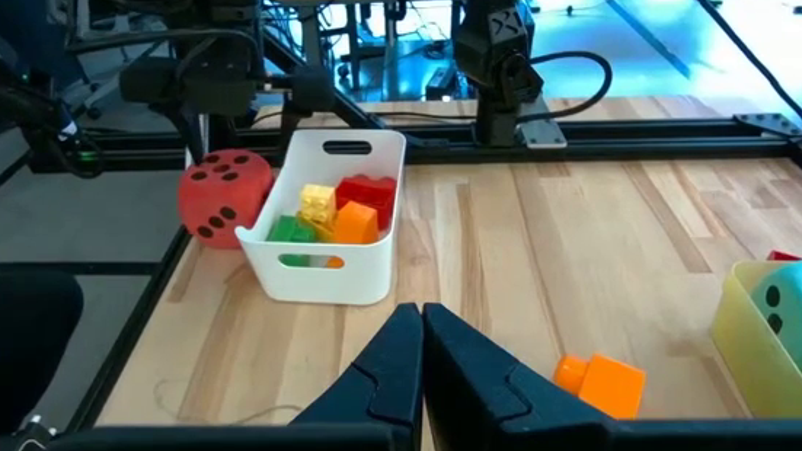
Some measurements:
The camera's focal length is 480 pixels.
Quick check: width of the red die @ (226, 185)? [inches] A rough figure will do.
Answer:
Somewhere near 3 inches.
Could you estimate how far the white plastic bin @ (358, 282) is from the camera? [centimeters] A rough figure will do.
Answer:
42 centimeters, roughly.
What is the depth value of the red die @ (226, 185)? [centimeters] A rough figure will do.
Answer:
It's about 46 centimeters away.
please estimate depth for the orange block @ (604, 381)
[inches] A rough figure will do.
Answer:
It's roughly 13 inches from the lens.
